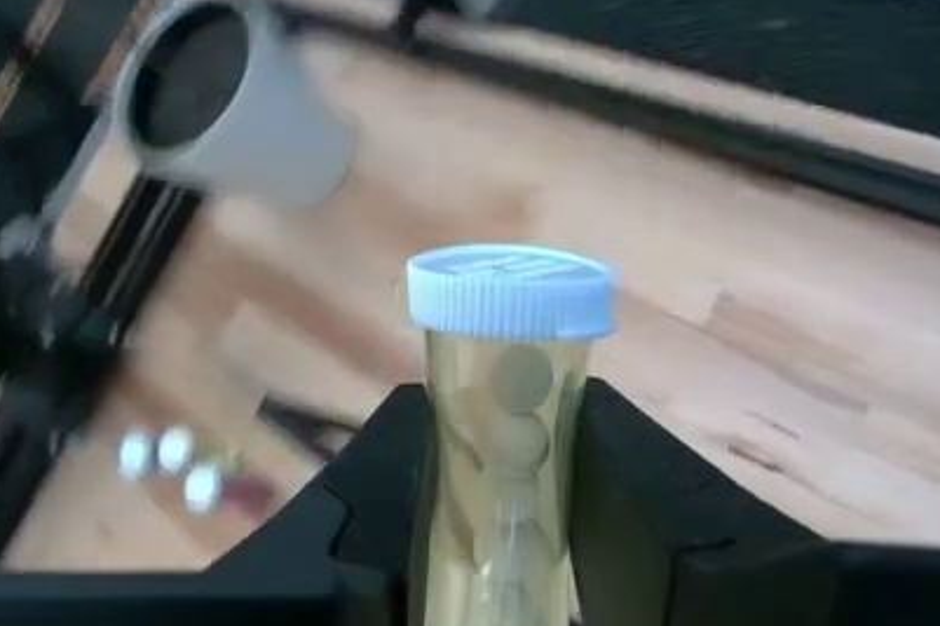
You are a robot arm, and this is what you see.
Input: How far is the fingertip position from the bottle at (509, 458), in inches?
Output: 0.7
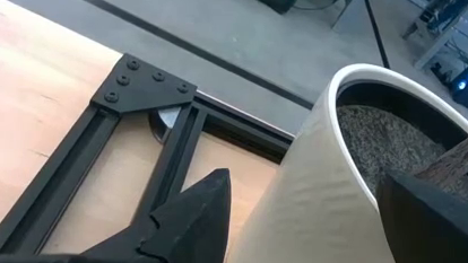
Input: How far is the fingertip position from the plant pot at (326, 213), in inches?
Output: 1.2
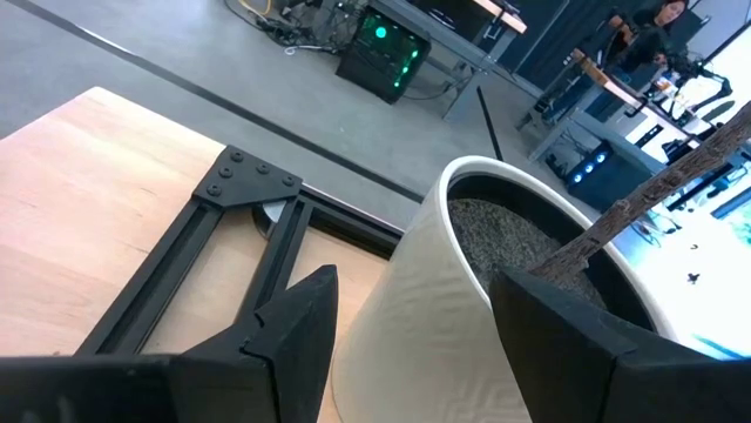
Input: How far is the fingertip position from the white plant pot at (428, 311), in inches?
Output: 1.3
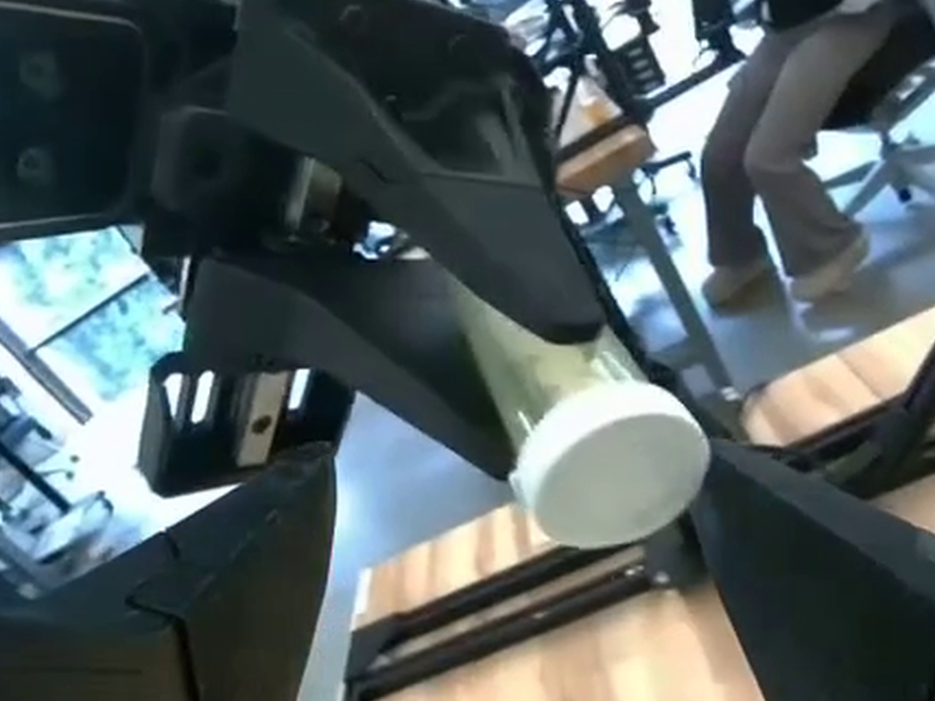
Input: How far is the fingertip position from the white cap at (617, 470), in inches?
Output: 0.7
